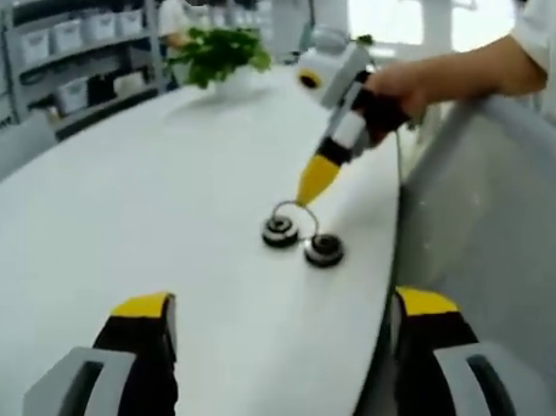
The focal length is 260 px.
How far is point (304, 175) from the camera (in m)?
0.238
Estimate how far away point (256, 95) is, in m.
0.985
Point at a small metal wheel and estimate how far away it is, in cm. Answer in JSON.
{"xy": [324, 252], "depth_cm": 25.8}
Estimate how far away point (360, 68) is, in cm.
24.6
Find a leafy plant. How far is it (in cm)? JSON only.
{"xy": [213, 55], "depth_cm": 80.1}
